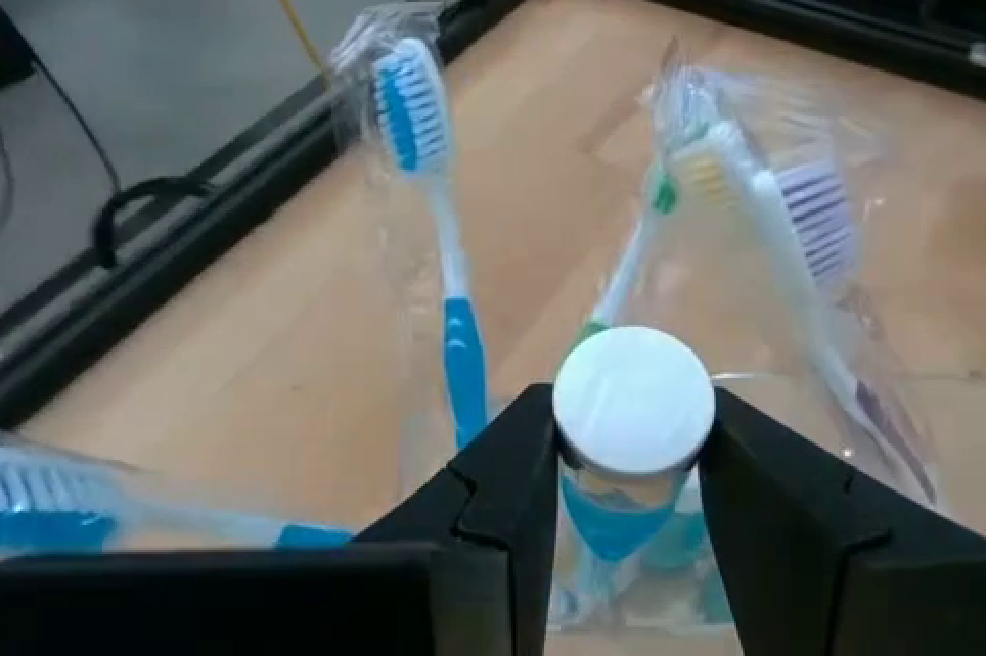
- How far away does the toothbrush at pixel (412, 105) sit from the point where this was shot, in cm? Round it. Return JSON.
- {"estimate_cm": 13}
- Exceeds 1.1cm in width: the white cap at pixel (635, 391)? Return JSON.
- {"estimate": true}
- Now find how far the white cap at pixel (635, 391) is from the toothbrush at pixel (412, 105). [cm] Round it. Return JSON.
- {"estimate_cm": 8}
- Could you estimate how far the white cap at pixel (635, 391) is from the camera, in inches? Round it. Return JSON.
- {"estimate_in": 4}
